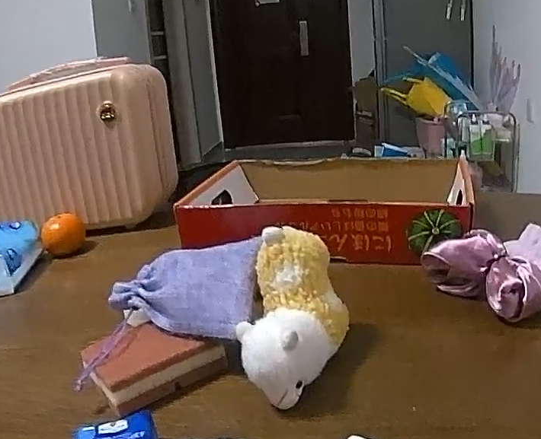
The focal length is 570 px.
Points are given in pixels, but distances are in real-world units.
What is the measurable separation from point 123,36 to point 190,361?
3.205m

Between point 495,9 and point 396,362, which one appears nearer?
point 396,362

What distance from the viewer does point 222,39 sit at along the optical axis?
4967 mm

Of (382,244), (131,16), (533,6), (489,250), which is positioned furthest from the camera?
(131,16)

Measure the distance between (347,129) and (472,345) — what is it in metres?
4.797

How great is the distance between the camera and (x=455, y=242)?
0.507 meters

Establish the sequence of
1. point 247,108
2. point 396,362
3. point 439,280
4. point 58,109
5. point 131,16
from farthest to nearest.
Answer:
point 247,108 → point 131,16 → point 58,109 → point 439,280 → point 396,362

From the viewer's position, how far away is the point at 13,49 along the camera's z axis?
9.556 ft

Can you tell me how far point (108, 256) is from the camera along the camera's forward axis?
0.733m

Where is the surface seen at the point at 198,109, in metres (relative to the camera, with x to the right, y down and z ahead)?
(-0.590, -0.923, 4.602)

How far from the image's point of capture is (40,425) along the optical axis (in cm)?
39.7

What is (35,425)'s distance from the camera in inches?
15.66

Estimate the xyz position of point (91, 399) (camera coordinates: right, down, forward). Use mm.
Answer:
(-146, 138, 423)

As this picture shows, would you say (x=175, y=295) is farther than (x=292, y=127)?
No

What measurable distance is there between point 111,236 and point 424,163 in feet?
1.495

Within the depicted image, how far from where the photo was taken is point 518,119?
7.024 ft

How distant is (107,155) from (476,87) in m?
2.628

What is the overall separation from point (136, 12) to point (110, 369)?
3.472 meters

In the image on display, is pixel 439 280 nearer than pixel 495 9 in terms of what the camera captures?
Yes

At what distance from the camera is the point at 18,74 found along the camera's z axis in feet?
9.729

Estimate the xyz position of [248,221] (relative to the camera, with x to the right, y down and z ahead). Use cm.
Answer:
(-2.4, 0.2, 63.1)

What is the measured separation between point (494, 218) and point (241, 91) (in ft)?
14.961

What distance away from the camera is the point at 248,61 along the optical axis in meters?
5.012
